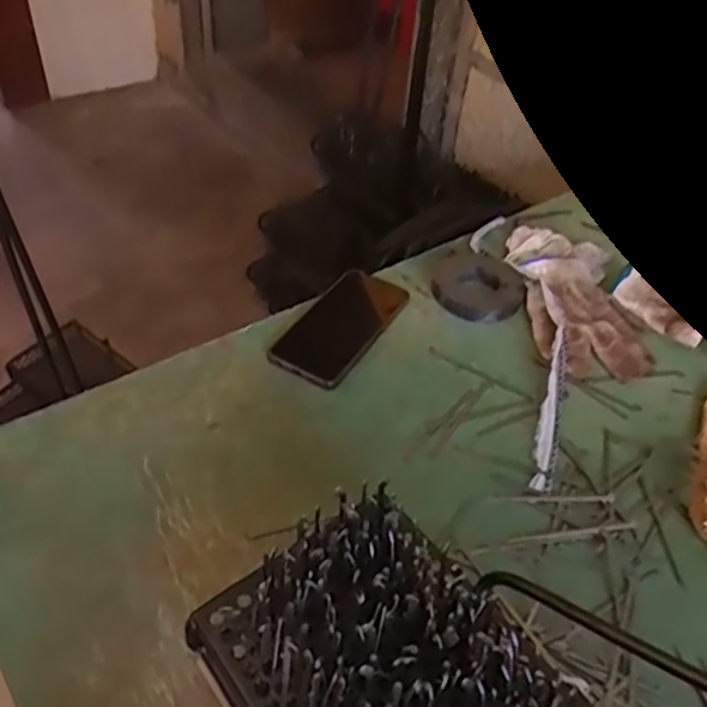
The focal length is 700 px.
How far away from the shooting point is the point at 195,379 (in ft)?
2.066

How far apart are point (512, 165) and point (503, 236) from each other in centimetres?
58.6

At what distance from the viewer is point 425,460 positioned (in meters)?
0.590

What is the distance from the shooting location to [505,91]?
1.354 metres

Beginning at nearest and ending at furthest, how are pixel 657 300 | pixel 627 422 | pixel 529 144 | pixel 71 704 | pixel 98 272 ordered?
pixel 71 704
pixel 627 422
pixel 657 300
pixel 529 144
pixel 98 272

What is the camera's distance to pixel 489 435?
2.019 ft

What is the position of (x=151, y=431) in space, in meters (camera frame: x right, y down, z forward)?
(-0.168, 0.065, 0.580)

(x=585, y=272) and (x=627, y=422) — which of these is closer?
(x=627, y=422)

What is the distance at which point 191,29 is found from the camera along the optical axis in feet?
7.408

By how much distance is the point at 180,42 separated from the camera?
7.799ft

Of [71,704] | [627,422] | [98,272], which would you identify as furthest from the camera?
[98,272]

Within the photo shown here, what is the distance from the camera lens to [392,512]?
400 mm

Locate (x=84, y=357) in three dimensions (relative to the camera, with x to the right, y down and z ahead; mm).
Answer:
(-498, 8, 1288)

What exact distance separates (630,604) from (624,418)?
19.1 cm

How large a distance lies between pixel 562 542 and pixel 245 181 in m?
1.450

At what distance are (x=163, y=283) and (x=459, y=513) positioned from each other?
1271 millimetres

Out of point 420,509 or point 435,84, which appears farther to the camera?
point 435,84

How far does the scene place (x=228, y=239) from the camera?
1752 mm

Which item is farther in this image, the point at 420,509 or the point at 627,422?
the point at 627,422

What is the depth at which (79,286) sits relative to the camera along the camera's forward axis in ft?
5.643

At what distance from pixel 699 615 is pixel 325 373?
355 mm

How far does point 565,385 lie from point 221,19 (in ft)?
6.467

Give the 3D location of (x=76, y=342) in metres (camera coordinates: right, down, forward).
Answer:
(-0.510, -0.021, 1.280)
